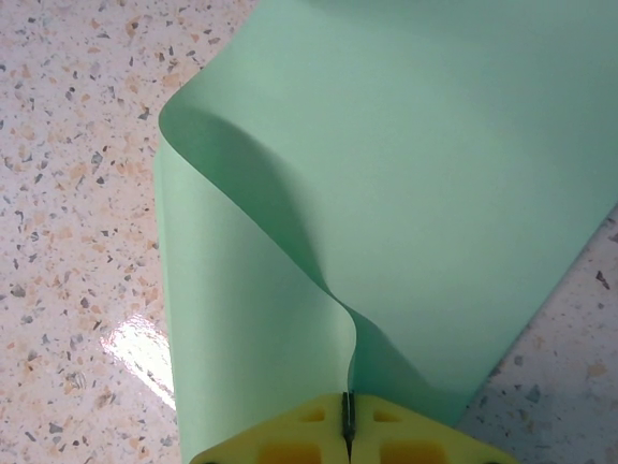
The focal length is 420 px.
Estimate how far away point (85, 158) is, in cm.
11.3
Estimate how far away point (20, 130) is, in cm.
11.7
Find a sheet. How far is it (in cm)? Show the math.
Pixel: (451, 183)
Edges: (159, 233), (593, 233)
Size in pixels = 593 - 159 = 434 px
True size ≈ 10.3 cm
Distance = focal length · true size / size in pixels = 420 · 10.3 / 434 = 10.0 cm
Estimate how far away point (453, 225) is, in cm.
9.5
